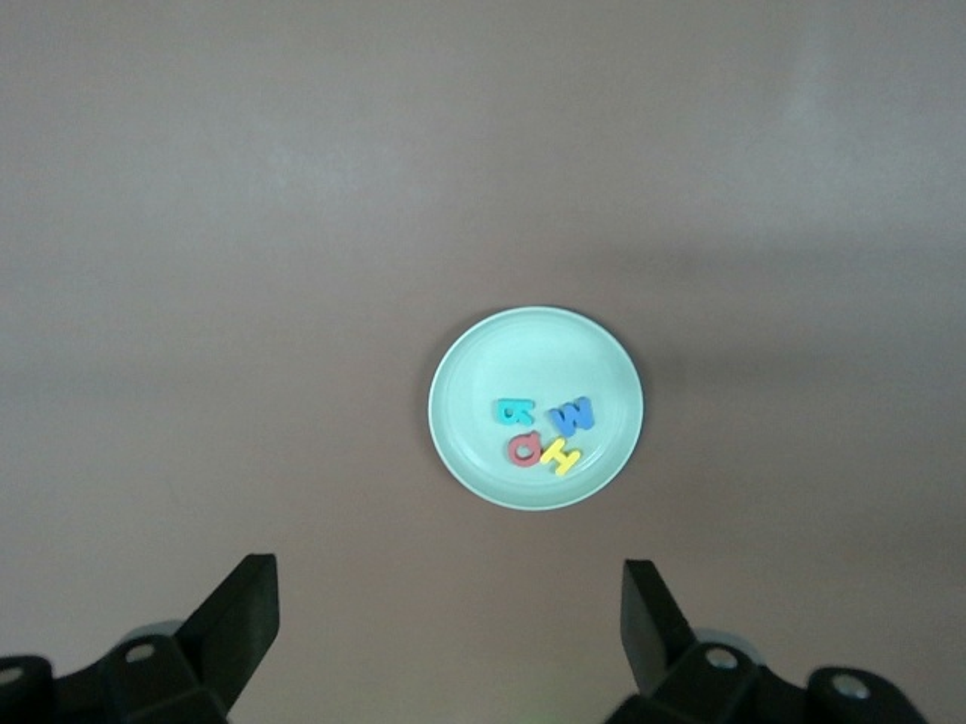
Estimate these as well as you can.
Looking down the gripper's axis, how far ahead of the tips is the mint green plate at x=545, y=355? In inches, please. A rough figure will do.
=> 16
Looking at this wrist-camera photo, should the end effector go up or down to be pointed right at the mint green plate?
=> up
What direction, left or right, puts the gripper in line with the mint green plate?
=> right
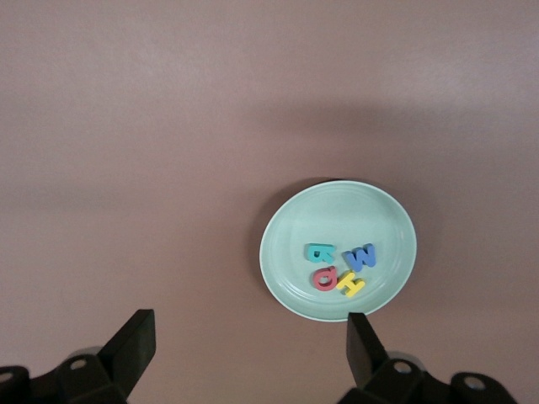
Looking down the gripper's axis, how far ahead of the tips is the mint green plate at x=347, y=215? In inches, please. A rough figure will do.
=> 10
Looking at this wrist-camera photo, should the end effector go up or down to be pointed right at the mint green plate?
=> up
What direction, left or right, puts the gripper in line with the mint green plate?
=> right
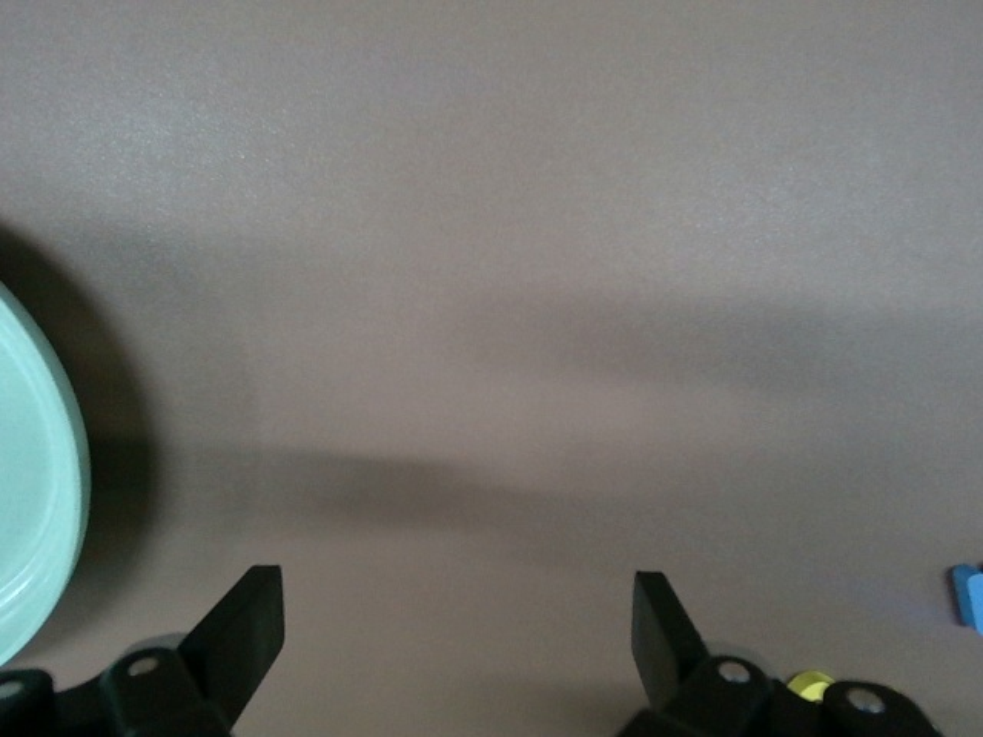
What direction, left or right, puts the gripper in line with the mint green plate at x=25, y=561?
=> left
